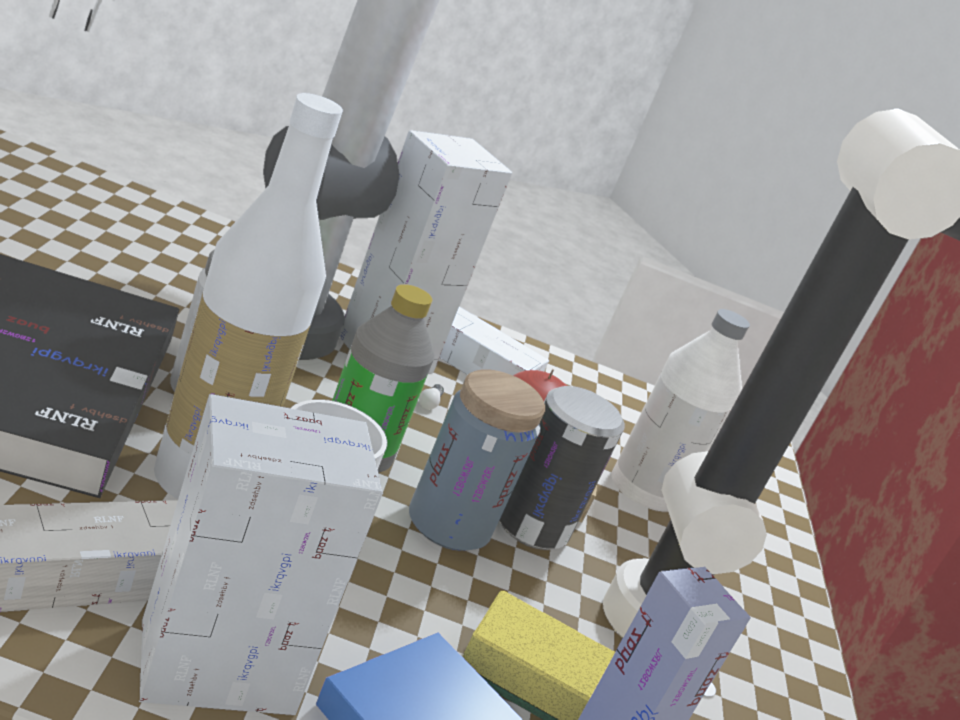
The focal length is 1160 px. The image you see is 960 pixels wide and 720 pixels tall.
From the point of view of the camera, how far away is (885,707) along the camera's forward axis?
77.78 inches

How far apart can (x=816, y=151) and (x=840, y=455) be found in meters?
1.46

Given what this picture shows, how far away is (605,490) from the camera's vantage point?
1060 mm

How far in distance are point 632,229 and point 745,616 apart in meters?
3.61

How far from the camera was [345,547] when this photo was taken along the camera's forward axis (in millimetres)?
640

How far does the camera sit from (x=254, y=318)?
766 mm

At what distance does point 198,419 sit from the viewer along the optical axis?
2.641 ft

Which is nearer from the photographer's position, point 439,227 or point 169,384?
point 169,384

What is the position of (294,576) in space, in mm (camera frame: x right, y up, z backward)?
(-103, -120, -644)

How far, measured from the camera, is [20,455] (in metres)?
0.79

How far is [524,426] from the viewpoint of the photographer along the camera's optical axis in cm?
85.0

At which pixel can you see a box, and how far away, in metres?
[256,556], 0.630 metres

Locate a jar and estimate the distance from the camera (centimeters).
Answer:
[476, 460], 85.6 centimeters

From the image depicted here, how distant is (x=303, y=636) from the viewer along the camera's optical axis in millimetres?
669

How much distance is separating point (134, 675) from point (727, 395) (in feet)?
1.81

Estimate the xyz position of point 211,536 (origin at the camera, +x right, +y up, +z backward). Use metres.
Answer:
(-0.142, -0.094, -0.617)

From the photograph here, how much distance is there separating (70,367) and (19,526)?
196 millimetres

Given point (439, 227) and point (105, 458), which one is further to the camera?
point (439, 227)

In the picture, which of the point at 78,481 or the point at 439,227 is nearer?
the point at 78,481
